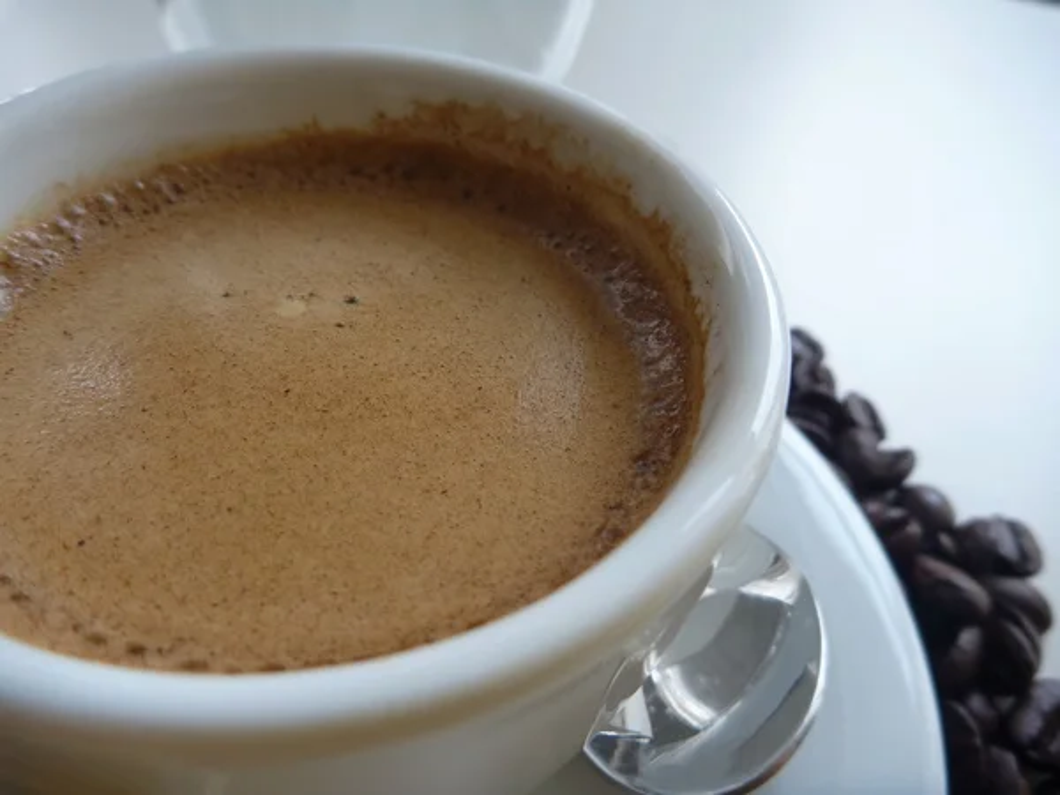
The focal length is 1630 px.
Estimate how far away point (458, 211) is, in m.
0.189
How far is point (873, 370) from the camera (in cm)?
25.4
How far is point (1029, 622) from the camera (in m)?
0.194
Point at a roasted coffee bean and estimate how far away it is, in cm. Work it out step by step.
Position in the image: (999, 548)
Edges: (954, 536), (1041, 559)
Apparent size = sqrt((1041 - 954)**2 + (559 - 536)**2) = 90 px
Real size ~ 1.1 cm
Depth = focal length * real size / apparent size = 1630 * 1.1 / 90 = 19.9 cm
